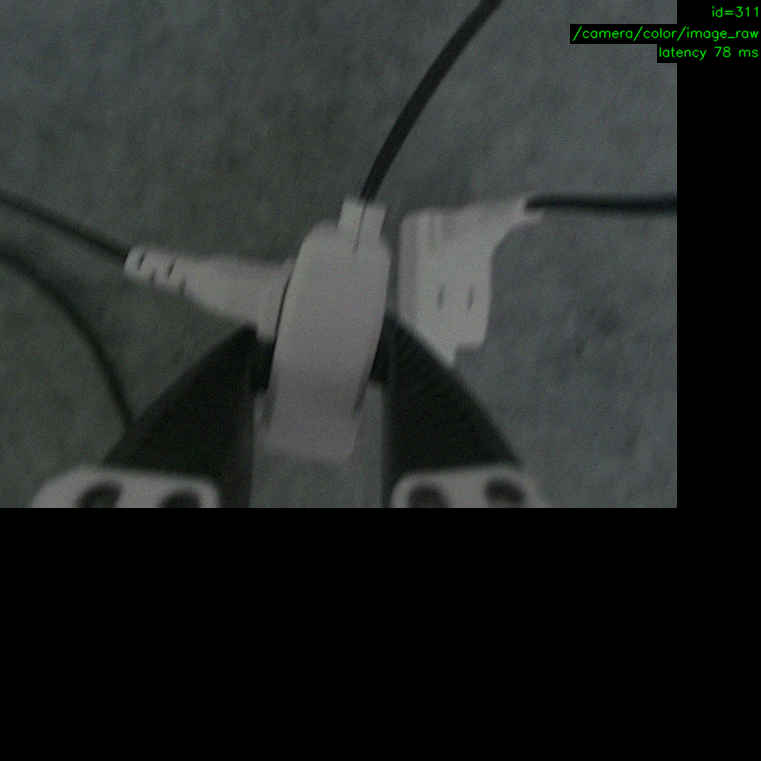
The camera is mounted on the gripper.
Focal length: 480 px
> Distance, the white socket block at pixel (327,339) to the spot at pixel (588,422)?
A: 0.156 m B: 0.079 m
A
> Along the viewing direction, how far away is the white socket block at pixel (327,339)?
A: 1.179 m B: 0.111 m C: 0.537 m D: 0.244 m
B
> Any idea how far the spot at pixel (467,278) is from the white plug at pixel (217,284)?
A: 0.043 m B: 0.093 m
B
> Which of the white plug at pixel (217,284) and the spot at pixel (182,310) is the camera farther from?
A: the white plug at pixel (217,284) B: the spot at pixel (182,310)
B
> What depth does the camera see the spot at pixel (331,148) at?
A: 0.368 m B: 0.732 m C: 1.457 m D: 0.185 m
D
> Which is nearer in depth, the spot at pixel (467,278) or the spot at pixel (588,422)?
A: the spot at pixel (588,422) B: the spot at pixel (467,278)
B
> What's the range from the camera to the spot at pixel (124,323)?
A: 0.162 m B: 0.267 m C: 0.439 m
A
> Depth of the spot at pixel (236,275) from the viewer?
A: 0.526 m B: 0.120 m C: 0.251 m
B
